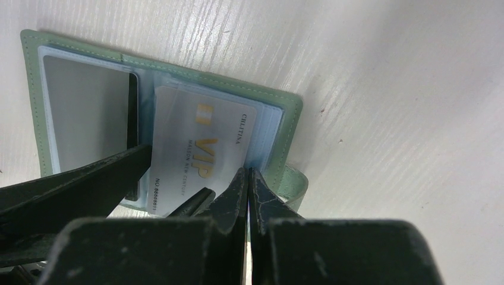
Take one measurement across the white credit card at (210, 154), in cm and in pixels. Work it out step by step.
Actual span ≈ 5.5 cm
Endpoints: (152, 150), (245, 157)
Span in the image = √((245 - 152)² + (157 - 150)²) = 93 px
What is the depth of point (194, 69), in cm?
13.8
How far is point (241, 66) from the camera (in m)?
0.137
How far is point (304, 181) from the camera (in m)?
0.150
